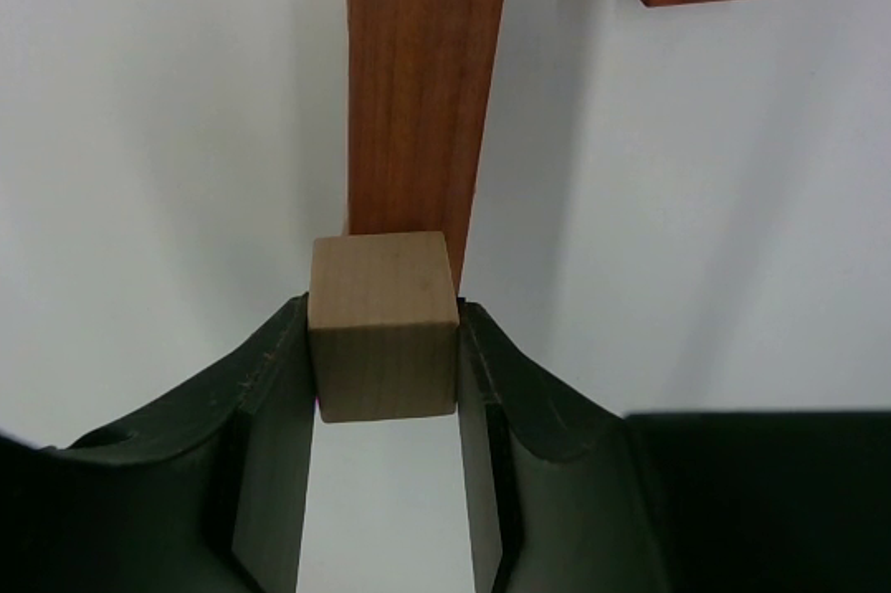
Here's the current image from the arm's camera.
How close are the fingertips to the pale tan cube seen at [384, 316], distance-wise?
Approximately 2.0 cm.
